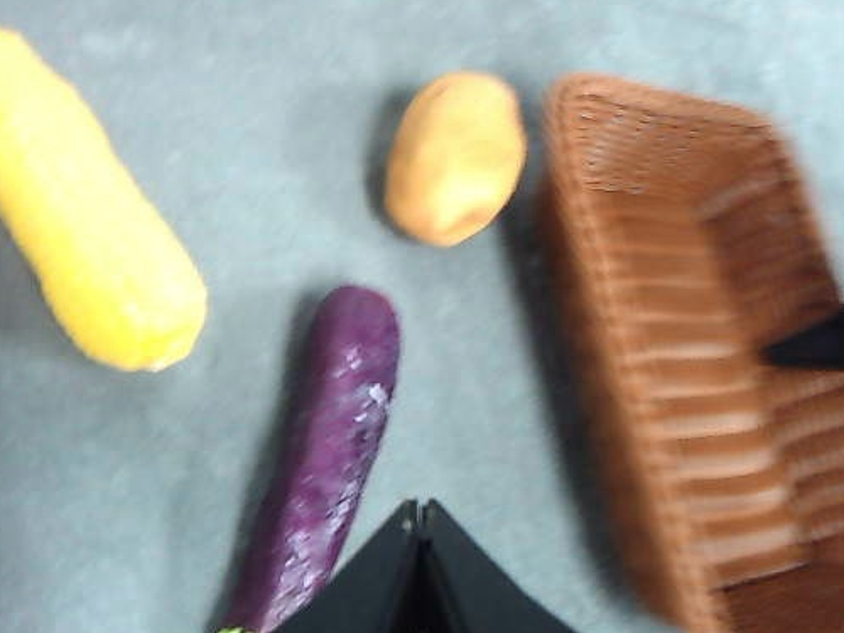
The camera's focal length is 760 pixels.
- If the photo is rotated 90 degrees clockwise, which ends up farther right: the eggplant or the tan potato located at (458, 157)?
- the tan potato
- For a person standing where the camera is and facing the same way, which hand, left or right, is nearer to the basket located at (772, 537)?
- right
